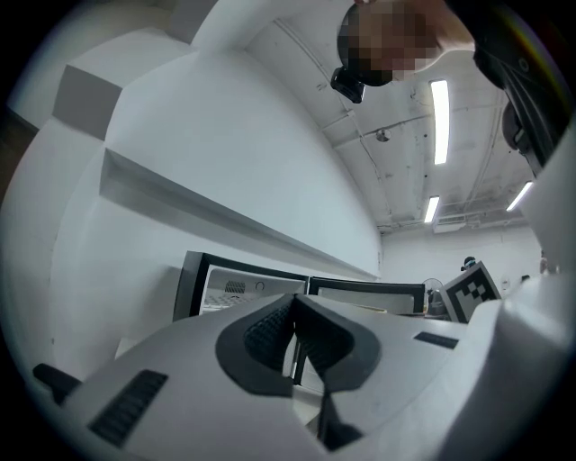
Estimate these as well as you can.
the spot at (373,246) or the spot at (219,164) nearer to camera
the spot at (219,164)

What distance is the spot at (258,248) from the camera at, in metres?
approximately 0.902m

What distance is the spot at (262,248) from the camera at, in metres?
approximately 0.925m

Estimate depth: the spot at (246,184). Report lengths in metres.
approximately 0.690m

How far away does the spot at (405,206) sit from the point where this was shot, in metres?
approximately 2.837m

